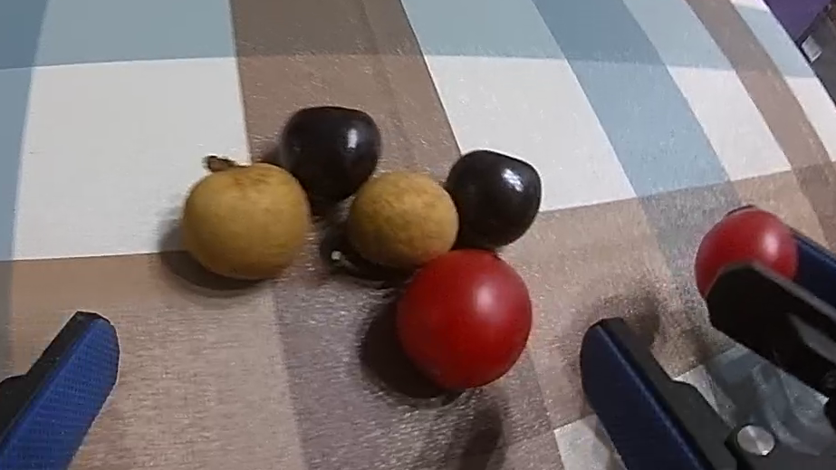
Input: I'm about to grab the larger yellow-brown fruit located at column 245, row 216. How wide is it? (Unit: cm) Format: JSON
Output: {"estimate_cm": 2.9}
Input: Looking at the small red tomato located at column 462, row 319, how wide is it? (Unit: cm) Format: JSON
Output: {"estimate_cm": 3.1}
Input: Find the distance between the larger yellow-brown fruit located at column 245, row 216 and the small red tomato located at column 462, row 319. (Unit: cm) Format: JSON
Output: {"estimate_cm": 5.2}
